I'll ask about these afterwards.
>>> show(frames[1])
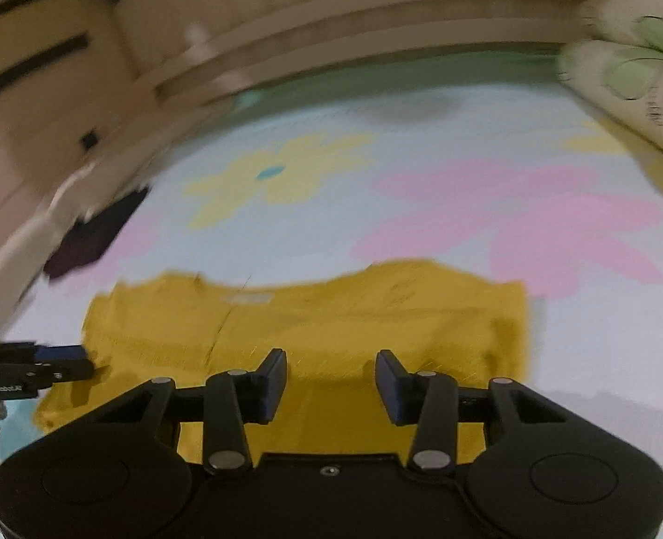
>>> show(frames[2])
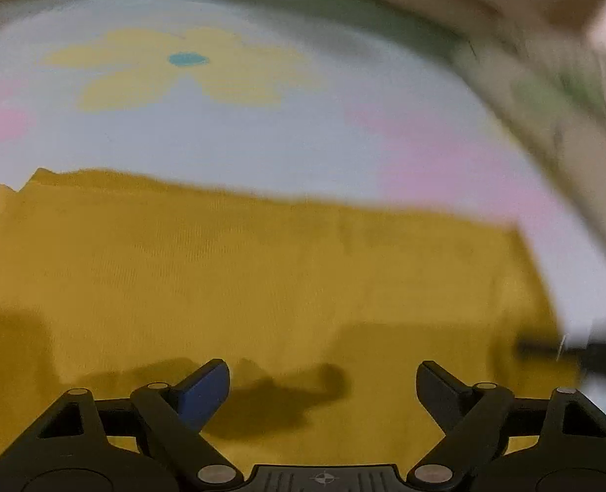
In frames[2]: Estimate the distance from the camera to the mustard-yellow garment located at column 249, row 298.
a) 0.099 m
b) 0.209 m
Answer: b)
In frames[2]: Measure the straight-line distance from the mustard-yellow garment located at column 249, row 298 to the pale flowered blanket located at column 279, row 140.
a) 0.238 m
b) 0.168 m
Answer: b)
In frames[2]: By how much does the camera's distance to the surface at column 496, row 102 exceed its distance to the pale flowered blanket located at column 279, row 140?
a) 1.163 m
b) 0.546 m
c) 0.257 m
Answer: c)
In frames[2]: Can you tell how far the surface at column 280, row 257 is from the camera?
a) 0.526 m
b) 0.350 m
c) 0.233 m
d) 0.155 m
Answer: c)
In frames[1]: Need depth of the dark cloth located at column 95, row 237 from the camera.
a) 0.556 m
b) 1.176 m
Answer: a)
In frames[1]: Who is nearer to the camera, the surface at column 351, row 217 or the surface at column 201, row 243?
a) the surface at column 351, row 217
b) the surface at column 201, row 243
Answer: a)
